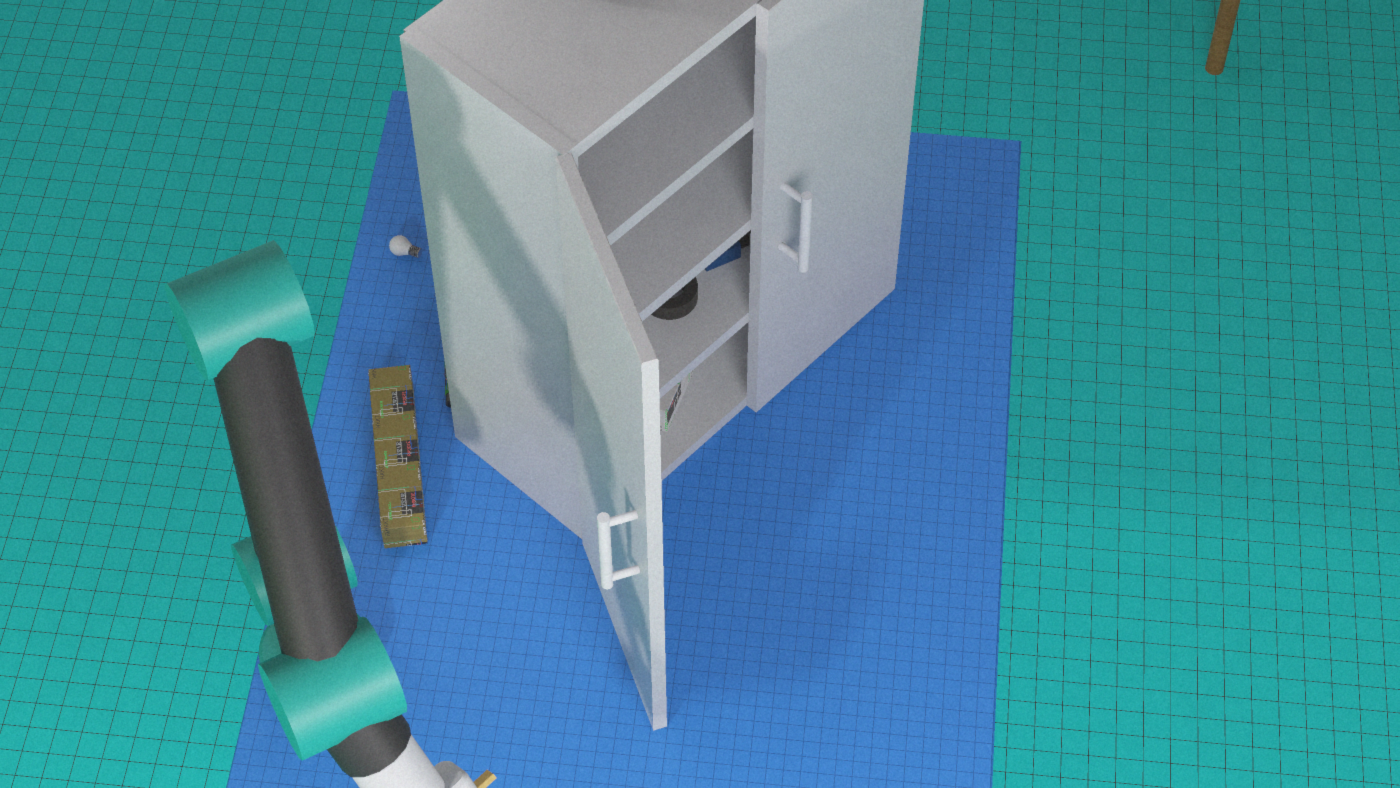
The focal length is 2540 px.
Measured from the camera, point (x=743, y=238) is 2.6 m away.
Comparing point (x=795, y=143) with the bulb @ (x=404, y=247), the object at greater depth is the bulb @ (x=404, y=247).
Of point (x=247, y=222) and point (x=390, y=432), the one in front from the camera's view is point (x=390, y=432).
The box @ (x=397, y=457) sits 2.6 m from the camera.
